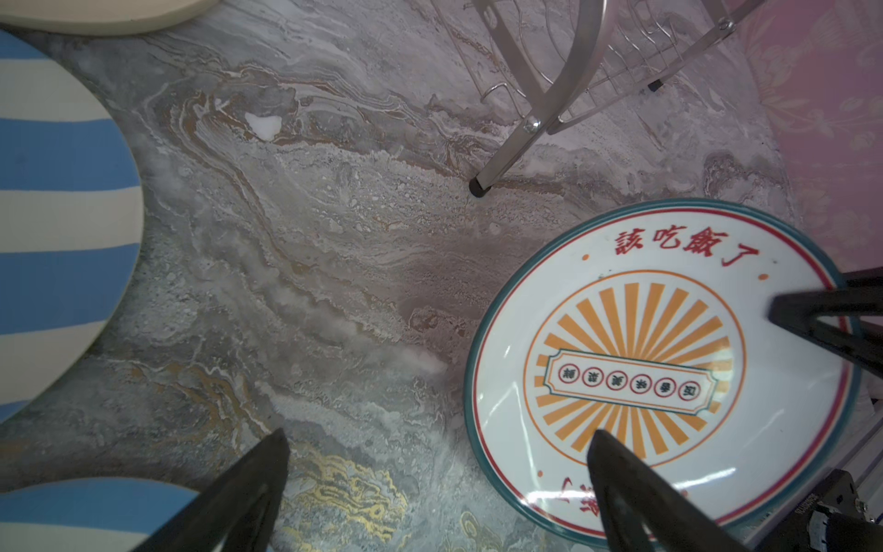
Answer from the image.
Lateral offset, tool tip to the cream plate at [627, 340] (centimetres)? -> 10.8 centimeters right
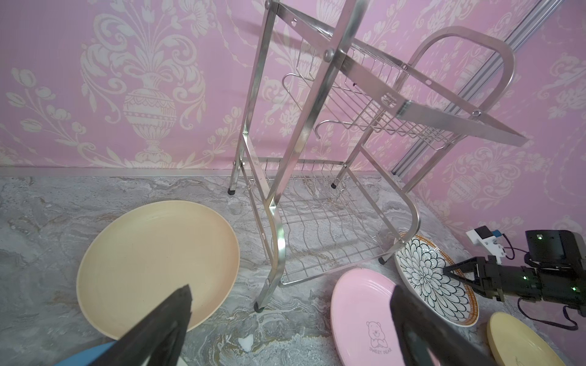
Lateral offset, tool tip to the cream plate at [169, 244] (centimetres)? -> 19.2 centimeters left
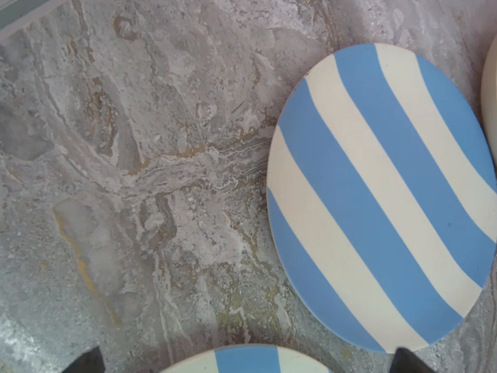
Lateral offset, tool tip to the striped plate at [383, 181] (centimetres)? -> 10.2 centimeters right
